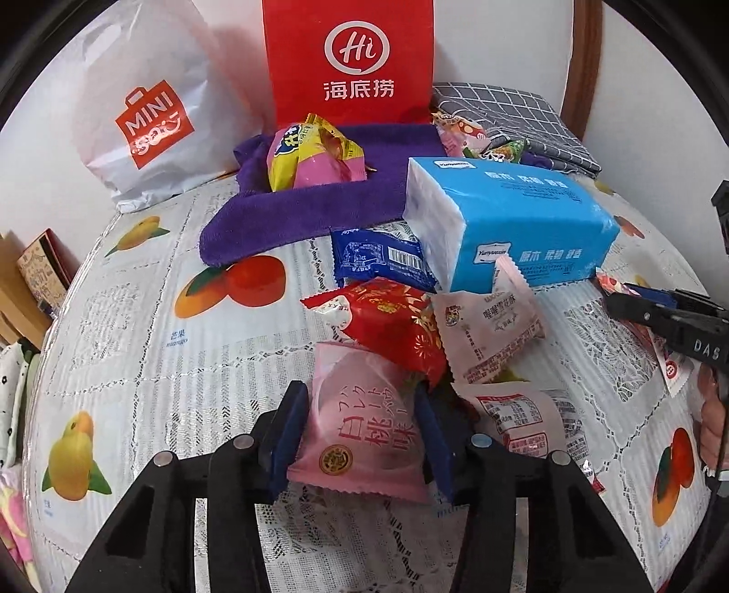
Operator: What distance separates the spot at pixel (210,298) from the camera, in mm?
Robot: 166 mm
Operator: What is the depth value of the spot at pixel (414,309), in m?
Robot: 0.115 m
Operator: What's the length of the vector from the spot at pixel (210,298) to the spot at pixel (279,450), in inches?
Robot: 5.1 in
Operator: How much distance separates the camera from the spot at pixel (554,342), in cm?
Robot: 13.9 cm
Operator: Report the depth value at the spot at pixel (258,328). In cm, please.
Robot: 15.1 cm
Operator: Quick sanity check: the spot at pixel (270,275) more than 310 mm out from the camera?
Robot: Nope
